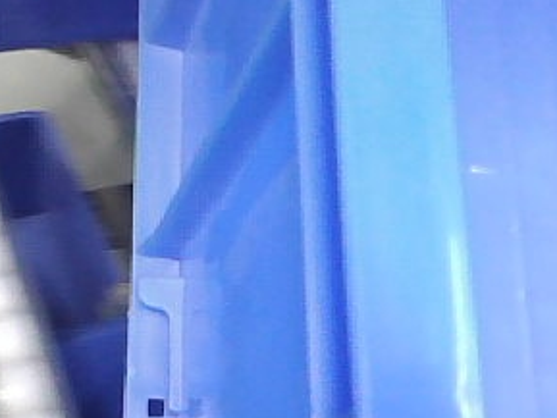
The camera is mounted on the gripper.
Operator: Camera-to-blue bin at x=394, y=195 range, in centimetres? Leave out the unit.
Robot: 11.2
Operator: Depth estimate for the surface at x=415, y=399, please. In centimetres, please. Leave out the unit.
Robot: 10.6
Operator: Tell me how far into the scene the surface at x=430, y=351 sits, measured from the camera. In centimetres, please. Leave out the unit.
Robot: 10.6
Operator: Which of these two is further from the camera: the surface at x=189, y=330, the surface at x=538, y=83?
Robot: surface at x=538, y=83
